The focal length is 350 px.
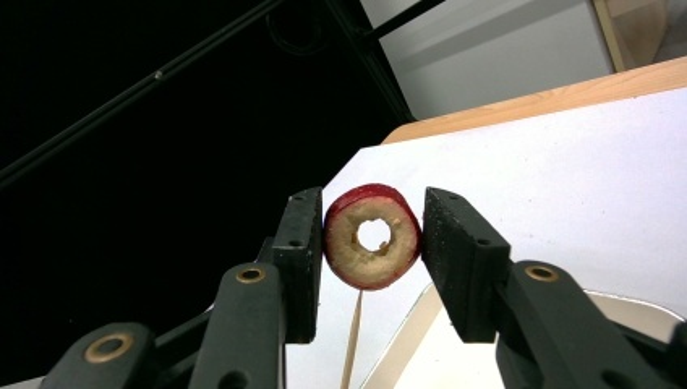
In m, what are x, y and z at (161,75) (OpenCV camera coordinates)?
(-0.516, -0.338, 0.996)

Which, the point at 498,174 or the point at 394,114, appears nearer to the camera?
the point at 498,174

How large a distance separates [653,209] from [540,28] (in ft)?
4.291

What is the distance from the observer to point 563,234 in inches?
9.65

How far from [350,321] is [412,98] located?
1.655 meters

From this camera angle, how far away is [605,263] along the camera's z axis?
0.692 ft

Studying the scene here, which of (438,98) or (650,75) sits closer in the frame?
(650,75)

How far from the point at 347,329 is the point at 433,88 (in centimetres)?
158.6

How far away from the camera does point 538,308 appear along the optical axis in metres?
0.057

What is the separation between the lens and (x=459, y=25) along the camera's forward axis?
1.448 metres

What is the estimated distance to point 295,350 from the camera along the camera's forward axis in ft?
1.043

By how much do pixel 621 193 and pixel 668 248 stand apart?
5.6 cm

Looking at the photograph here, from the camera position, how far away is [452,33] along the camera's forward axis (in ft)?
4.861

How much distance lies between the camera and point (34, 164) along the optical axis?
860 millimetres

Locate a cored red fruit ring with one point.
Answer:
(373, 237)

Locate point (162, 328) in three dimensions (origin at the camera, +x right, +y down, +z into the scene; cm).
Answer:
(-52.7, 39.3, 102.6)

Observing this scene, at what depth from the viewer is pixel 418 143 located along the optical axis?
51.5cm

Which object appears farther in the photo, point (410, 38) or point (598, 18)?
point (410, 38)
